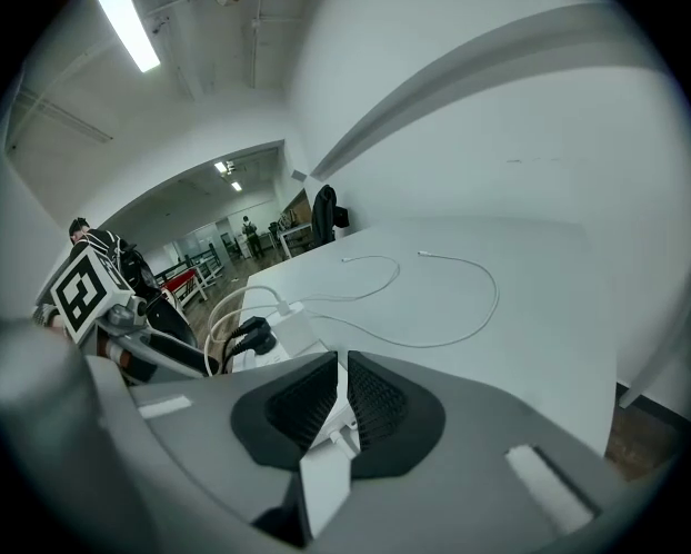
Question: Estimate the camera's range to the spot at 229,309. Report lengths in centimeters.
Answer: The spot at 229,309 sits about 245.9 cm away.

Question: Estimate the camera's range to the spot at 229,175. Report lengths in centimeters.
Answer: The spot at 229,175 sits about 376.7 cm away.

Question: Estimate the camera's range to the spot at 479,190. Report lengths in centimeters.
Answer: The spot at 479,190 sits about 65.2 cm away.

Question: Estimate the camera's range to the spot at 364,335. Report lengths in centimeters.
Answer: The spot at 364,335 sits about 24.4 cm away.

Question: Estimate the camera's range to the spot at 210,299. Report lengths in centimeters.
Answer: The spot at 210,299 sits about 323.6 cm away.

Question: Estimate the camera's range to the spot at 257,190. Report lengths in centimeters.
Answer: The spot at 257,190 sits about 504.0 cm away.

